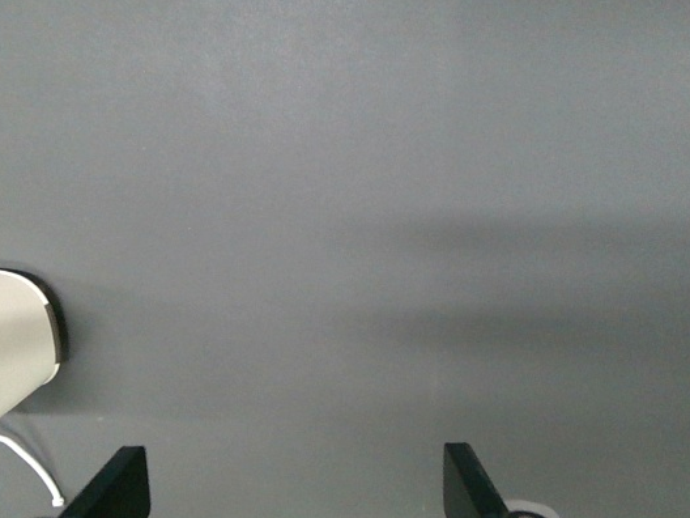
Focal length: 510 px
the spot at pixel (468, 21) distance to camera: 43.2cm
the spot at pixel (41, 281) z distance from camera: 52.6cm
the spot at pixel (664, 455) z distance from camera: 52.6cm
